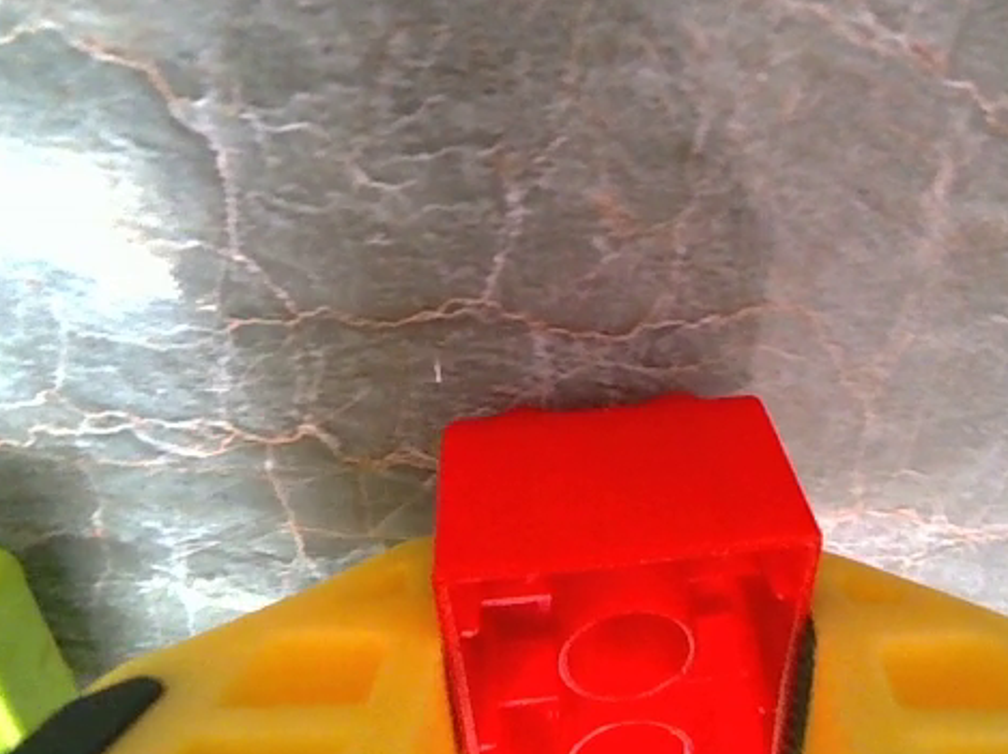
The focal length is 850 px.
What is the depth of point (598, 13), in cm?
7.1
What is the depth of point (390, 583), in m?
0.081
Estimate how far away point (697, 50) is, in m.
0.074
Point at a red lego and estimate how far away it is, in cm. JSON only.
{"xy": [622, 516], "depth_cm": 7.5}
